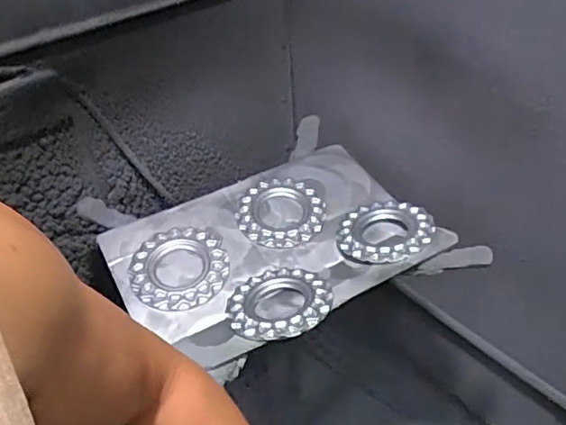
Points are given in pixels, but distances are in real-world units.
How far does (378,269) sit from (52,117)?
65.9cm

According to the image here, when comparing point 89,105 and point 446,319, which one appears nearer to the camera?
point 89,105

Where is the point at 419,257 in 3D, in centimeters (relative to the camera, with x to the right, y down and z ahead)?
(22.1, 7.4, 89.1)

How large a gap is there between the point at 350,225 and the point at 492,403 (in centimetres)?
72.4

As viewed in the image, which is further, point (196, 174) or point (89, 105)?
point (196, 174)

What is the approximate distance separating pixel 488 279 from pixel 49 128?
3.233ft

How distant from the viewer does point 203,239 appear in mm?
993

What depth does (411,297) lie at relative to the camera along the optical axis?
1406mm

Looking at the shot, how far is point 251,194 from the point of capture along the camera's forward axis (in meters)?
1.07

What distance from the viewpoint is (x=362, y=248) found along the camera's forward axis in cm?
93.4

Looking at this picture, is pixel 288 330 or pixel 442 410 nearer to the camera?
pixel 288 330

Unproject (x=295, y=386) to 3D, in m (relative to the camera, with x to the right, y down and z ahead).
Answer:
(0.029, 0.411, 1.298)

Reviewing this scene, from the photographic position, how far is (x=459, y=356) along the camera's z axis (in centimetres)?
139.2

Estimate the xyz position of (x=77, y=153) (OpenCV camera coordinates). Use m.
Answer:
(-0.426, -0.123, 1.145)

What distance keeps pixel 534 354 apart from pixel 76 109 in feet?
3.62

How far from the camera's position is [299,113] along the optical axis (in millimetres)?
1465

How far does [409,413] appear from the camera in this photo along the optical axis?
1471 mm

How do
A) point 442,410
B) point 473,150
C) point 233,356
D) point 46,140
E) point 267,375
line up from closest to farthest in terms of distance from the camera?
point 233,356, point 46,140, point 473,150, point 267,375, point 442,410

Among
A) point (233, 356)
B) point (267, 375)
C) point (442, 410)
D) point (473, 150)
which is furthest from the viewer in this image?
point (442, 410)

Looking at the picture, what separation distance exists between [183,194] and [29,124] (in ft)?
1.39

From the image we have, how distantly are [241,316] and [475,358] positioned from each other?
775mm

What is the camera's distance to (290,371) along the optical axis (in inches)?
50.73

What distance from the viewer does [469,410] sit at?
1425 millimetres
